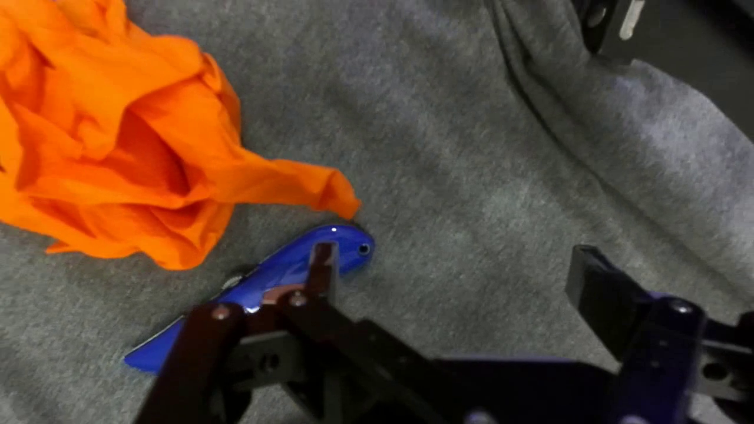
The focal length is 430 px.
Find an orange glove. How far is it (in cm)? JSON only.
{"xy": [129, 147], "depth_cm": 16.8}
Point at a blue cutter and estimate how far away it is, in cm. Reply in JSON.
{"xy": [282, 259], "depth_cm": 22.2}
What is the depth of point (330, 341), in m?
0.091
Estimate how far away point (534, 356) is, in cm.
27.2
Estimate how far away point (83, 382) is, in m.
0.237
